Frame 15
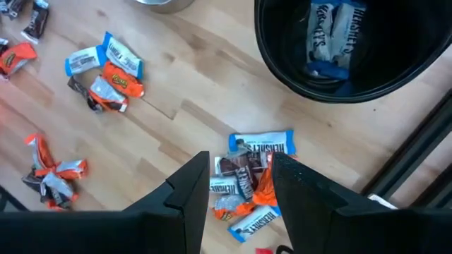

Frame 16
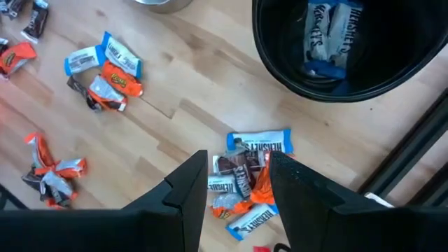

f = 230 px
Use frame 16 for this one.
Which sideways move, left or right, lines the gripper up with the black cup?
right
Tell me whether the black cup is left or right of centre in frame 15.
right
